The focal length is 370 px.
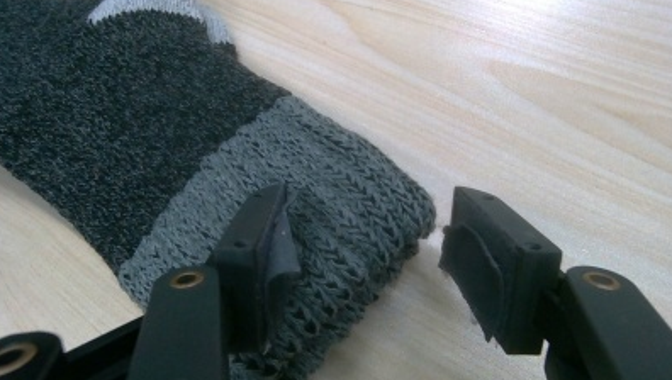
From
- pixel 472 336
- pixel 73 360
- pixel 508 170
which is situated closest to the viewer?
pixel 73 360

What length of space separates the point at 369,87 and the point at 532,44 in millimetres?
71

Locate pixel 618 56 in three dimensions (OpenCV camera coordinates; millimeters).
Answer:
(114, -54, 147)

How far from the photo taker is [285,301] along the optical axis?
0.261 feet

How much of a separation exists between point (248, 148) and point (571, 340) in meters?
0.090

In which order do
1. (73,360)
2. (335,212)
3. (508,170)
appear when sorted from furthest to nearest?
(508,170)
(335,212)
(73,360)

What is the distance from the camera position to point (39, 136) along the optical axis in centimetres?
12.7

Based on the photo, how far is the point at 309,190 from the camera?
0.096m

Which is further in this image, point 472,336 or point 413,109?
point 413,109

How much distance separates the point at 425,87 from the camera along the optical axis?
15.5 cm

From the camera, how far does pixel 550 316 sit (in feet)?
0.220

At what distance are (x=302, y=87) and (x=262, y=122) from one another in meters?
0.053

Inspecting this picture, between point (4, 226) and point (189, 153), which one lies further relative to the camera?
point (4, 226)

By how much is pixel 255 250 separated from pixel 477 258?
0.049 m

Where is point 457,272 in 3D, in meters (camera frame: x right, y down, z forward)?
(0.030, 0.021, 0.092)

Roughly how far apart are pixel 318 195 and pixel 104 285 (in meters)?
0.096

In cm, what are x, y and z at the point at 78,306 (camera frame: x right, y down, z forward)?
(-9.3, 4.2, 13.2)

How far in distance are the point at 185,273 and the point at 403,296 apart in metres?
0.078

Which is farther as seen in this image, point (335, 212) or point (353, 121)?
point (353, 121)

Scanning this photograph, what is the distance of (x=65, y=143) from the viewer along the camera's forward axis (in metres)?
0.123

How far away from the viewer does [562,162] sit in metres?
0.135

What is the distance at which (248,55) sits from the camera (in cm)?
17.5

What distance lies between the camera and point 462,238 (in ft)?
0.295
